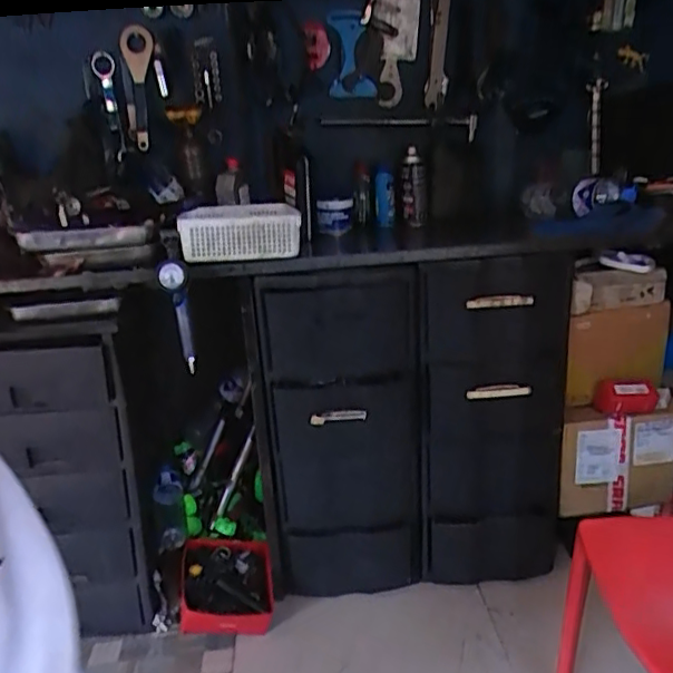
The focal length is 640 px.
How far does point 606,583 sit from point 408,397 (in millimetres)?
532

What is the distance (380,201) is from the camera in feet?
5.095

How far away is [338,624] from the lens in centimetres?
145.5

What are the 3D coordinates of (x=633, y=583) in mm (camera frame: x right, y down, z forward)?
(453, 377, 979)

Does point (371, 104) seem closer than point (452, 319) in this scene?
No

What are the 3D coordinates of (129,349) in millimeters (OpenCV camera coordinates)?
(-563, 35, 1747)

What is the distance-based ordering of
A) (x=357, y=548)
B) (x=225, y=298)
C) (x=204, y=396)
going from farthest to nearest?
(x=204, y=396) > (x=357, y=548) > (x=225, y=298)

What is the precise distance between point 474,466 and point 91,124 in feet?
3.769

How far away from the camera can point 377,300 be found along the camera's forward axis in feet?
4.299

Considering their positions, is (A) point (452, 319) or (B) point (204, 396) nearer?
(A) point (452, 319)

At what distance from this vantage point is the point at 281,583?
4.952 feet

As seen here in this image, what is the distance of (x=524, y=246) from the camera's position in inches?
50.94

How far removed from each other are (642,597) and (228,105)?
49.90 inches

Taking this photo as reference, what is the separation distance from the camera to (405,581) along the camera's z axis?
5.016 feet

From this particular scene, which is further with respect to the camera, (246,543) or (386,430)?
(246,543)

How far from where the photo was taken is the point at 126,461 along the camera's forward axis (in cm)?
141.5

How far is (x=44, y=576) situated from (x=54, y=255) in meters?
1.114

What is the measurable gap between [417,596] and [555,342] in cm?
67.6

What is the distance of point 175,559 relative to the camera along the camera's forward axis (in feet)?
5.319

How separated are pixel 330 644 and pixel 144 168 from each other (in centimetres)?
117.8

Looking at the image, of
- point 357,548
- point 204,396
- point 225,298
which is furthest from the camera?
point 204,396

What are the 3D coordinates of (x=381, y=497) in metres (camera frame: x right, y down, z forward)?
(0.101, 0.361, 1.439)

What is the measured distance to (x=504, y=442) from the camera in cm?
142.3
